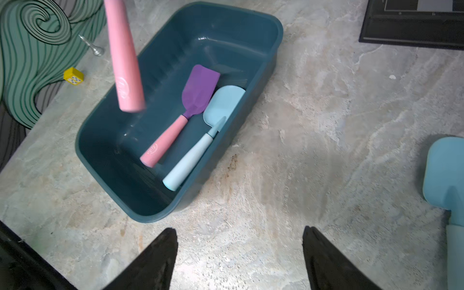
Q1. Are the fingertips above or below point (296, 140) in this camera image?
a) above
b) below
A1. b

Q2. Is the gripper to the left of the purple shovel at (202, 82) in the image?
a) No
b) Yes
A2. a

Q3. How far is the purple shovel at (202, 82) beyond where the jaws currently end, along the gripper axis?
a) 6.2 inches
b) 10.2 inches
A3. b

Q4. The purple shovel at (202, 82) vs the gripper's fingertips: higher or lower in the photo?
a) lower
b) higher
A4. b

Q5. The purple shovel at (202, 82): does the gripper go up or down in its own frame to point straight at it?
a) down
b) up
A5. b

